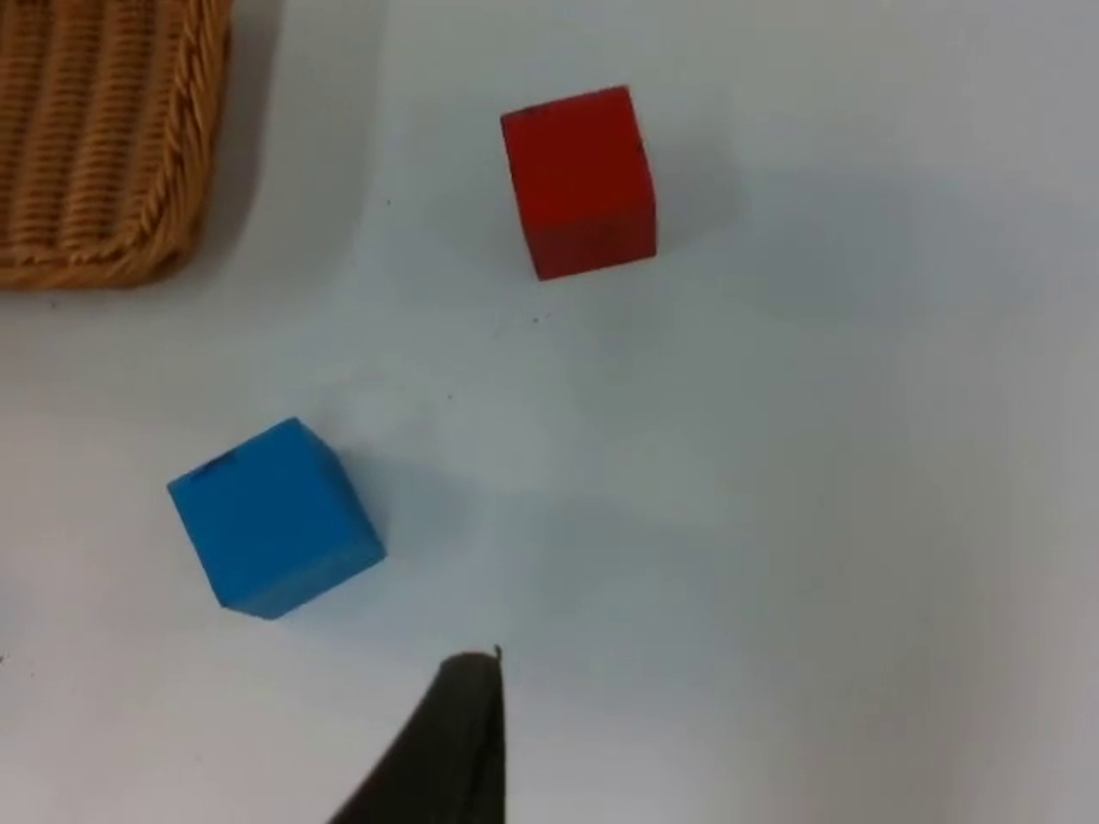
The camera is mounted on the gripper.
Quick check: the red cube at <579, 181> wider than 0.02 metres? yes
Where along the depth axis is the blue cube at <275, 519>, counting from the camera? The camera is 0.351 metres from the blue cube at <275, 519>.
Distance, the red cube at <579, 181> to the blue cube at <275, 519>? Roughly 0.159 metres in a straight line.
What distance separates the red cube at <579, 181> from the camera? 0.374 metres, roughly.
